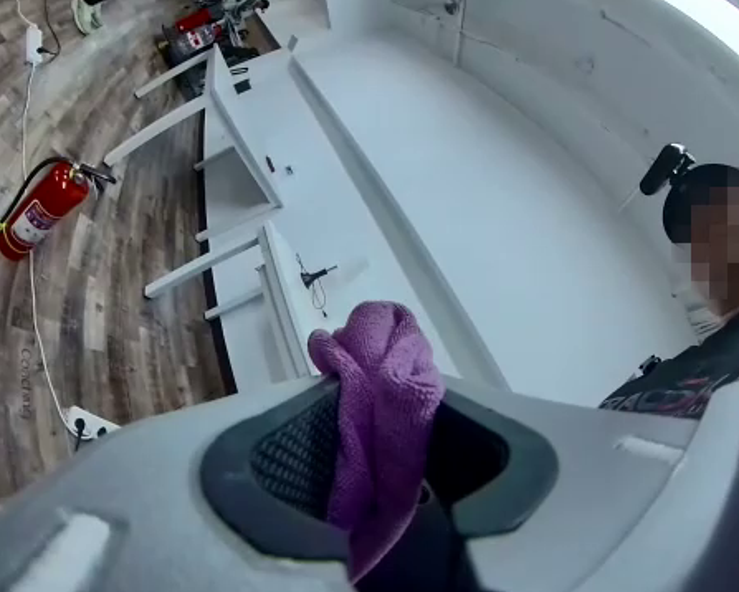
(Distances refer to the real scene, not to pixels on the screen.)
dist the spot at pixel (344, 273) to the spot at pixel (329, 248)	20 cm
distance from the spot at pixel (214, 101) to the spot at pixel (321, 229)	98 cm
depth reading for the spot at pixel (321, 229)	160 cm
shallower of the spot at pixel (343, 80) and the spot at pixel (329, 248)	The spot at pixel (329, 248)
the spot at pixel (407, 235)–the spot at pixel (546, 230) distance	90 cm
the spot at pixel (214, 101) vs the spot at pixel (344, 273) closest	The spot at pixel (214, 101)
range to the spot at pixel (546, 230)	134 cm
